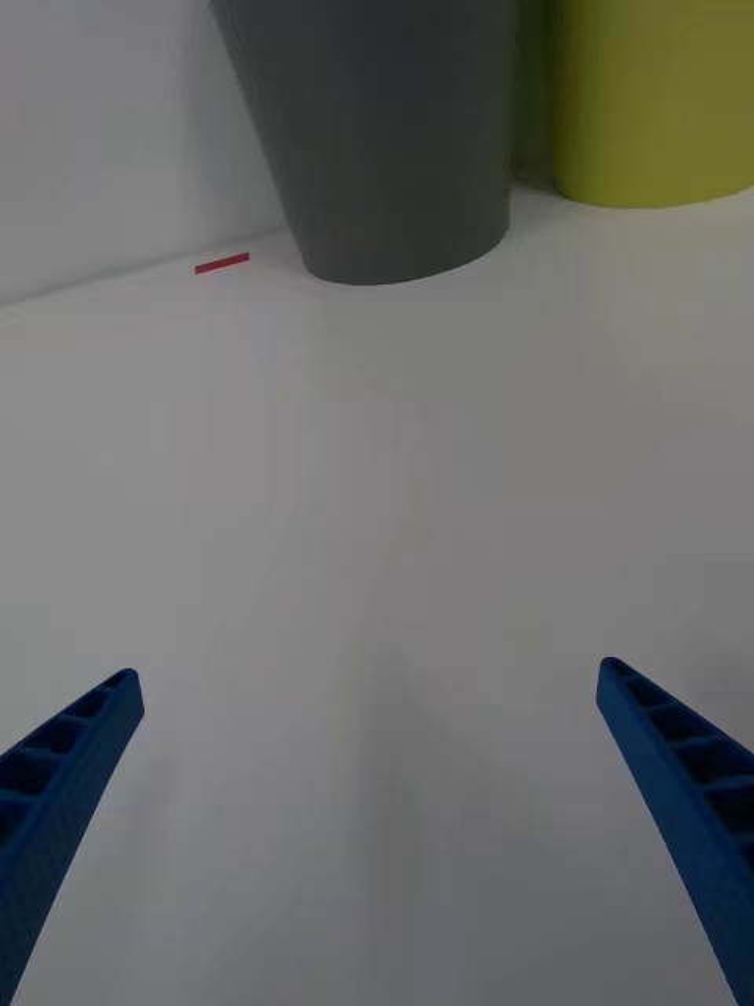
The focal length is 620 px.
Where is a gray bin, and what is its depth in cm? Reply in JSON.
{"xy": [379, 140], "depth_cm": 35.0}
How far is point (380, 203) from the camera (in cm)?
37.6
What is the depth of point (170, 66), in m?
0.447
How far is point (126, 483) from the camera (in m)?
0.302
